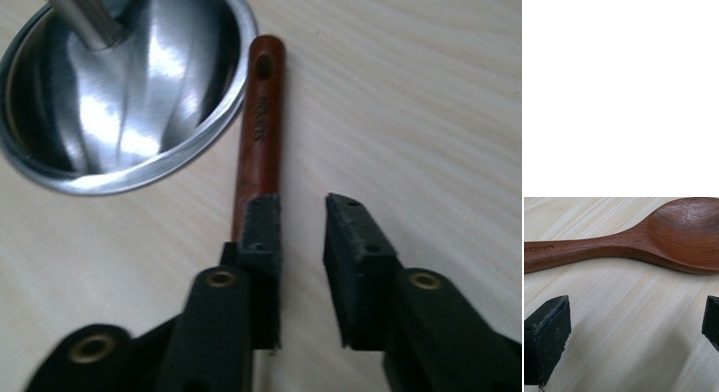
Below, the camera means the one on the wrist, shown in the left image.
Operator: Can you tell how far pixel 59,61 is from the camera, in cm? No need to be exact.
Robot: approx. 19 centimeters
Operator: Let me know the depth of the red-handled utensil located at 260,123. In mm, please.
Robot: approx. 153 millimeters
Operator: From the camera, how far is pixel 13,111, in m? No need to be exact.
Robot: approx. 0.19 meters
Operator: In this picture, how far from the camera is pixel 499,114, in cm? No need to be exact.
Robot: approx. 15 centimeters
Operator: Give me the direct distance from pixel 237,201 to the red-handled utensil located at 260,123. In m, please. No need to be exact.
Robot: approx. 0.04 meters
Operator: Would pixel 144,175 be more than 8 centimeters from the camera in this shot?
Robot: yep
